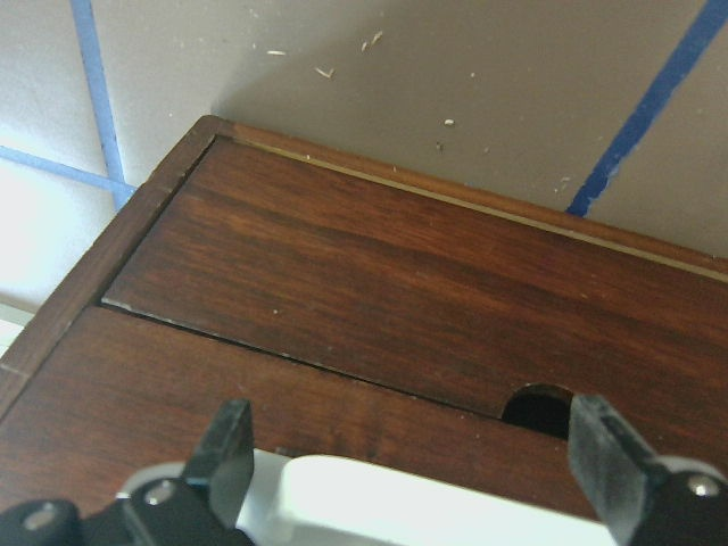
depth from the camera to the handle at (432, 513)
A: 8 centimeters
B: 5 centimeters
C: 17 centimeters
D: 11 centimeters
C
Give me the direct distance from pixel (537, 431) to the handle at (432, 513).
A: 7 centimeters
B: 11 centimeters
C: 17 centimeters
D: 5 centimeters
D
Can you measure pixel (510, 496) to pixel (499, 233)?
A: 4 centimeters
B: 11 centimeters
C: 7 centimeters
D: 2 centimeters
B
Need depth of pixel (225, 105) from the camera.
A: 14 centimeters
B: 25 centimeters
B
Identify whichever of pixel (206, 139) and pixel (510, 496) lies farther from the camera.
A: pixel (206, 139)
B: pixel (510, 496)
A
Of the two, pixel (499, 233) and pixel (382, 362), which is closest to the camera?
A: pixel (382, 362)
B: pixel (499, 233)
A
